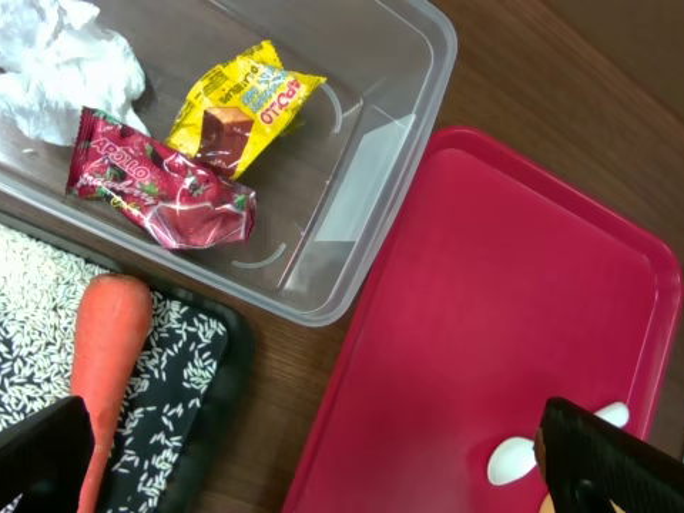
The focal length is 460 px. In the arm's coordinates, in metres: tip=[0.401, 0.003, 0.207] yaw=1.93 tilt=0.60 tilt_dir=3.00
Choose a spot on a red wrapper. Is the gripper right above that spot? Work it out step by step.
Red wrapper: pixel (185, 204)
Spot straight below the gripper: (212, 327)
Gap right in the image ≈ -0.021 m
Gap up in the image ≈ 0.073 m
Image right, in the arm's axes = (cos(yaw), sin(yaw)) = (cos(1.93), sin(1.93)) = (-0.352, 0.936)
Image up, in the arm's axes = (-sin(yaw), cos(yaw)) = (-0.936, -0.352)
Move = gap right * image right + gap up * image up = -0.021 * (-0.352, 0.936) + 0.073 * (-0.936, -0.352) = (-0.061, -0.045) m
Target = tip + move = (0.401, 0.003) + (-0.061, -0.045) = (0.340, -0.042) m
Distance to move = sqrt((-0.061)^2 + (-0.045)^2) = 0.076 m
Lined up (within 0.02 m)? 0.076 >= 0.02, so no
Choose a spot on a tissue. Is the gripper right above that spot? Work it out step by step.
Tissue: pixel (66, 59)
Spot straight below the gripper: (212, 327)
Gap right in the image ≈ -0.085 m
Gap up in the image ≈ 0.147 m
Image right, in the arm's axes = (cos(yaw), sin(yaw)) = (cos(1.93), sin(1.93)) = (-0.352, 0.936)
Image up, in the arm's axes = (-sin(yaw), cos(yaw)) = (-0.936, -0.352)
Move = gap right * image right + gap up * image up = -0.085 * (-0.352, 0.936) + 0.147 * (-0.936, -0.352) = (-0.108, -0.131) m
Target = tip + move = (0.401, 0.003) + (-0.108, -0.131) = (0.293, -0.128) m
Distance to move = sqrt((-0.108)^2 + (-0.131)^2) = 0.170 m
Lined up (within 0.02 m)? 0.170 >= 0.02, so no
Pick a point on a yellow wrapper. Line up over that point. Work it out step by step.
Yellow wrapper: pixel (250, 94)
Spot straight below the gripper: (212, 327)
Gap right in the image ≈ 0.014 m
Gap up in the image ≈ 0.141 m
Image right, in the arm's axes = (cos(yaw), sin(yaw)) = (cos(1.93), sin(1.93)) = (-0.352, 0.936)
Image up, in the arm's axes = (-sin(yaw), cos(yaw)) = (-0.936, -0.352)
Move = gap right * image right + gap up * image up = 0.014 * (-0.352, 0.936) + 0.141 * (-0.936, -0.352) = (-0.137, -0.037) m
Target = tip + move = (0.401, 0.003) + (-0.137, -0.037) = (0.264, -0.034) m
Distance to move = sqrt((-0.137)^2 + (-0.037)^2) = 0.142 m
Lined up to begin with (within 0.02 m)? 0.142 >= 0.02, so no
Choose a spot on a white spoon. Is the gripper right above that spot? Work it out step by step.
White spoon: pixel (512, 462)
Spot straight below the gripper: (212, 327)
Gap right in the image ≈ 0.229 m
Gap up in the image ≈ -0.109 m
Image right, in the arm's axes = (cos(yaw), sin(yaw)) = (cos(1.93), sin(1.93)) = (-0.352, 0.936)
Image up, in the arm's axes = (-sin(yaw), cos(yaw)) = (-0.936, -0.352)
Move = gap right * image right + gap up * image up = 0.229 * (-0.352, 0.936) + (-0.109) * (-0.936, -0.352) = (0.021, 0.253) m
Target = tip + move = (0.401, 0.003) + (0.021, 0.253) = (0.422, 0.256) m
Distance to move = sqrt(0.021^2 + 0.253^2) = 0.254 m
Lined up (within 0.02 m)? 0.254 >= 0.02, so no
